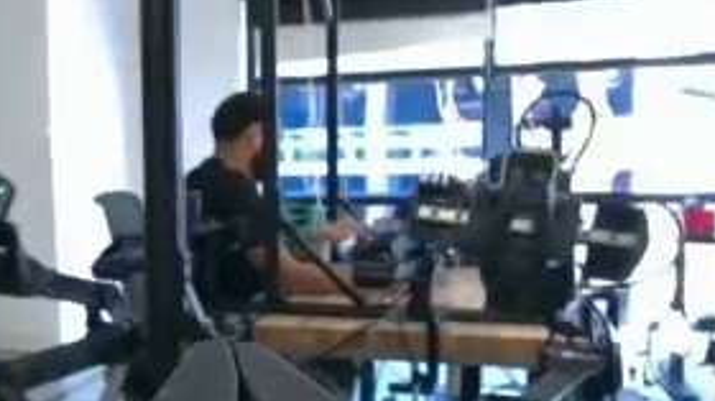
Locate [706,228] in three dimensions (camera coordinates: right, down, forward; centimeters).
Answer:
(160.6, 14.3, 438.6)

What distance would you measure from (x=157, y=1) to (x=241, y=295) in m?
1.350

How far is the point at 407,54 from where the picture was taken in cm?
457.1

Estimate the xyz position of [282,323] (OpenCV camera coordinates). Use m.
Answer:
(-0.179, 0.285, 1.938)

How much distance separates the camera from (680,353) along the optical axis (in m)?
3.971

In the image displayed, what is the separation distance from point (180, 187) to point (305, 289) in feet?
4.017

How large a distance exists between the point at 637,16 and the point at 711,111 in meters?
0.589

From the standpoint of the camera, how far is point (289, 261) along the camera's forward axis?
2.097m

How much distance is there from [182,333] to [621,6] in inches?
162.87

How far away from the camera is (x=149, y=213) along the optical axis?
0.876 meters

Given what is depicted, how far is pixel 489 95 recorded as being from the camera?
4565 mm

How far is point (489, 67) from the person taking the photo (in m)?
4.566

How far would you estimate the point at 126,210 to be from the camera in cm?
225.2

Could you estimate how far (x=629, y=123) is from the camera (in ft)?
15.110

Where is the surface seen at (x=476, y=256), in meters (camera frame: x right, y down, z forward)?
(0.095, 0.048, 0.739)

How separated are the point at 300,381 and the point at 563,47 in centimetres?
467.7

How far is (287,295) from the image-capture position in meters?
2.088

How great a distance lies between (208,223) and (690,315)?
2.823 meters
